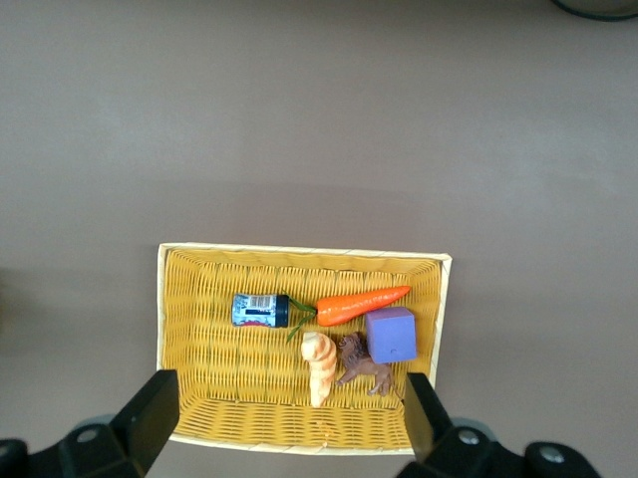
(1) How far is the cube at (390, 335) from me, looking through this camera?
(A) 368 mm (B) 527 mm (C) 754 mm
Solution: B
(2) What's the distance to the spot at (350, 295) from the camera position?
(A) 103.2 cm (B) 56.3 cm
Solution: B
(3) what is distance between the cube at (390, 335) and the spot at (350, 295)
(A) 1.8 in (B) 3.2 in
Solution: B
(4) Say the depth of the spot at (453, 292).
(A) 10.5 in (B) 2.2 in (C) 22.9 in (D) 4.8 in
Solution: C
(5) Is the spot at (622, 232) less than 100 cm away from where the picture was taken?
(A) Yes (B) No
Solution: A
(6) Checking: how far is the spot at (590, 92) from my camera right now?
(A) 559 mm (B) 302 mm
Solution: A
